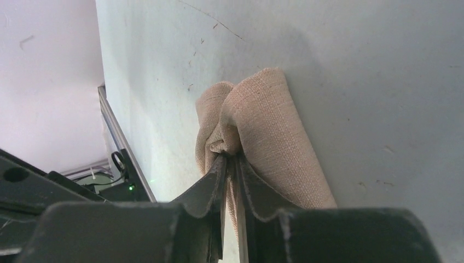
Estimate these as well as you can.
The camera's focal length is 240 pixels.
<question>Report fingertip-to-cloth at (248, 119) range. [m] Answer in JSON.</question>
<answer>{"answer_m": 0.048}</answer>
